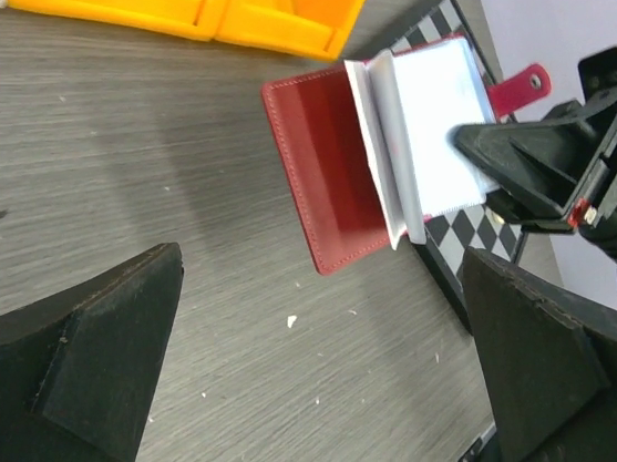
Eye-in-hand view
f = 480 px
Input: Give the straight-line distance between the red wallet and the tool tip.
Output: The separation between the fingertips and the red wallet measures 11.8 centimetres.
